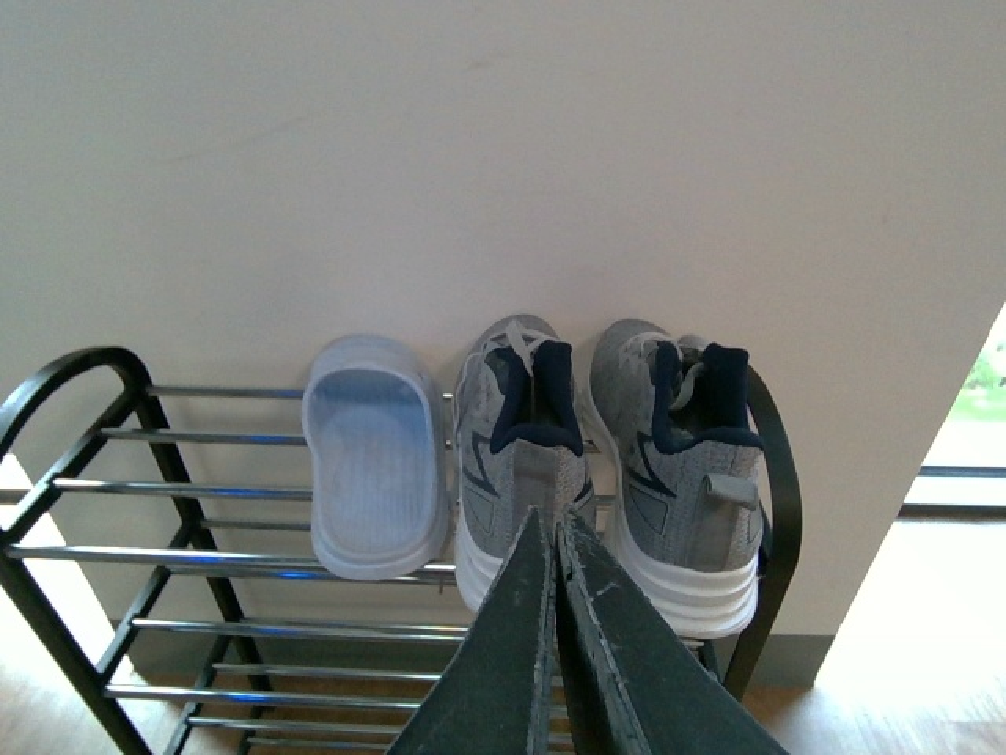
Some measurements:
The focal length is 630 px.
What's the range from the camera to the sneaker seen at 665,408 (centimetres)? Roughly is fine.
34 centimetres

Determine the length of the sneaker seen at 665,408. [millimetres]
183 millimetres

